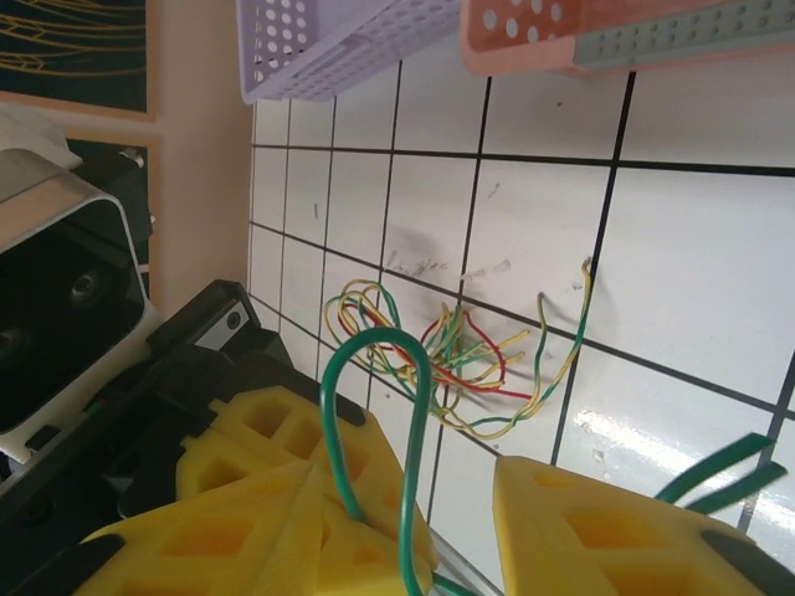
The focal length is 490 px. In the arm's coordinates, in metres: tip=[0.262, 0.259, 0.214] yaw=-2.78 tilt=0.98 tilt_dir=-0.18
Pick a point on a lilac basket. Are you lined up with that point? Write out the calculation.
Lilac basket: pixel (327, 42)
Where the gripper would land if it went straight down: (765, 368)
Error right in the picture ≈ -0.217 m
Error up in the picture ≈ 0.206 m
Picture right, in the arm's axes = (cos(yaw), sin(yaw)) = (cos(-2.78), sin(-2.78)) = (-0.935, -0.354)
Picture up, in the arm's axes = (-sin(yaw), cos(yaw)) = (0.354, -0.935)
Move = error right × picture right + error up × picture up = -0.217 × (-0.935, -0.354) + 0.206 × (0.354, -0.935) = (0.276, -0.116) m
Target = tip + move = (0.262, 0.259) + (0.276, -0.116) = (0.538, 0.143) m
Length of the move = √(0.276² + (-0.116)²) = 0.299 m
Lined up (within 0.02 m)? 0.299 ≥ 0.02, so no
